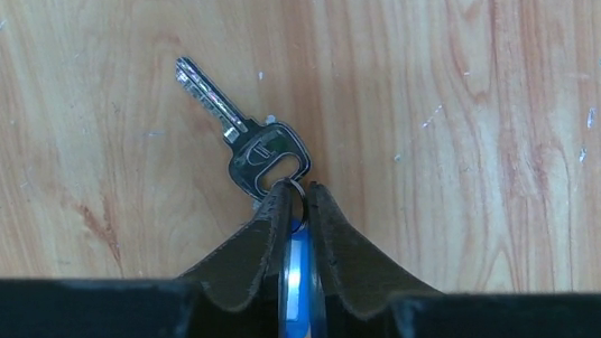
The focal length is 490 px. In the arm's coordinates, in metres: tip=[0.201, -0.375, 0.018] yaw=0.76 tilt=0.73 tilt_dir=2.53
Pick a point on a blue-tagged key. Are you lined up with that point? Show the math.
Blue-tagged key: pixel (266, 156)
Where the gripper would land if it went straight down: (303, 187)
Offset right in the picture ~ -0.012 m
Offset up in the picture ~ 0.011 m
Picture right, in the arm's axes = (cos(yaw), sin(yaw)) = (cos(0.76), sin(0.76)) = (0.725, 0.689)
Picture up, in the arm's axes = (-sin(yaw), cos(yaw)) = (-0.689, 0.725)
Move = offset right * picture right + offset up * picture up = -0.012 * (0.725, 0.689) + 0.011 * (-0.689, 0.725) = (-0.016, 0.000) m
New position = tip + move = (0.201, -0.375) + (-0.016, 0.000) = (0.185, -0.375) m
Distance to move = sqrt((-0.016)**2 + 0.000**2) = 0.016 m
Lined up (within 0.02 m)? 0.016 < 0.02, so yes
